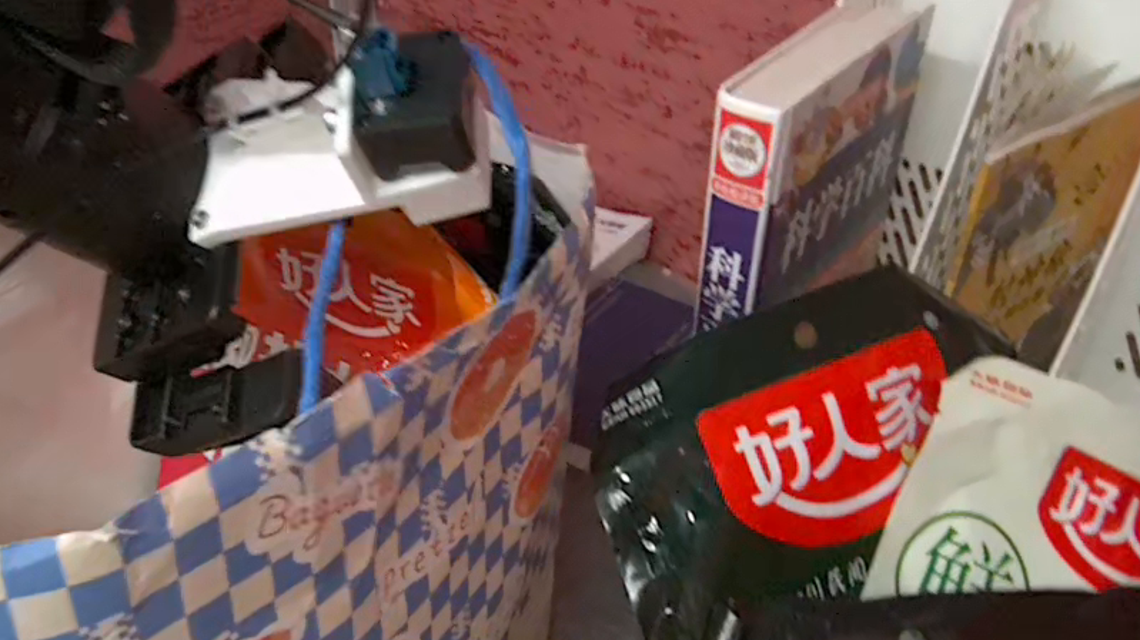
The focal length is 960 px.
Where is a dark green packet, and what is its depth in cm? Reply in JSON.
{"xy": [768, 431], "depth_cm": 34.2}
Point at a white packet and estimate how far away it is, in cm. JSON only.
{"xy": [1053, 491], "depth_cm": 35.7}
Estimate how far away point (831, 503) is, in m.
0.35
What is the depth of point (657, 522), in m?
0.34
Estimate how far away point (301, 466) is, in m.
0.25
